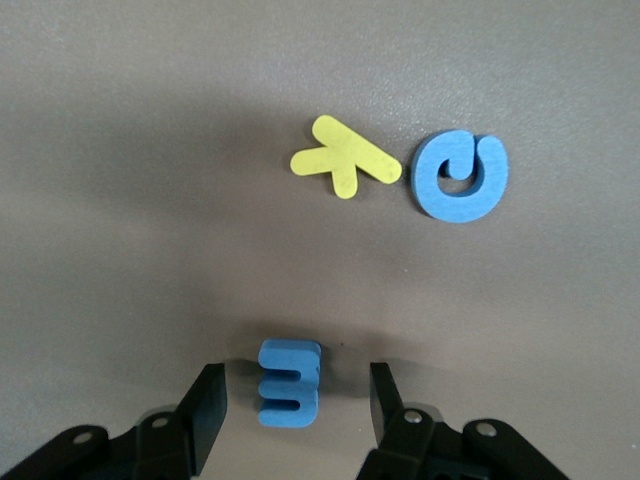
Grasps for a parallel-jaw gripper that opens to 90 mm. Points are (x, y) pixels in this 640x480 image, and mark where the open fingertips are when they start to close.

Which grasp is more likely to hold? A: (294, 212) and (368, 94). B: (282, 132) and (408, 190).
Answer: A

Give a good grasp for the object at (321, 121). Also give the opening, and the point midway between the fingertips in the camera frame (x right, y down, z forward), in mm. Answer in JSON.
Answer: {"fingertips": [[313, 218], [380, 106]], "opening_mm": 44, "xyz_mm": [8, -27, 134]}

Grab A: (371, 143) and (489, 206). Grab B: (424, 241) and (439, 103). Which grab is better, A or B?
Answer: B

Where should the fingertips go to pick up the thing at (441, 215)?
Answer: [[426, 246], [484, 97]]

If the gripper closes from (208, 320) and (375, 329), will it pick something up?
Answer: No

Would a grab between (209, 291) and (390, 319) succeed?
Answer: No

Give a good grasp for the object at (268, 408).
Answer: [[235, 376], [346, 384]]

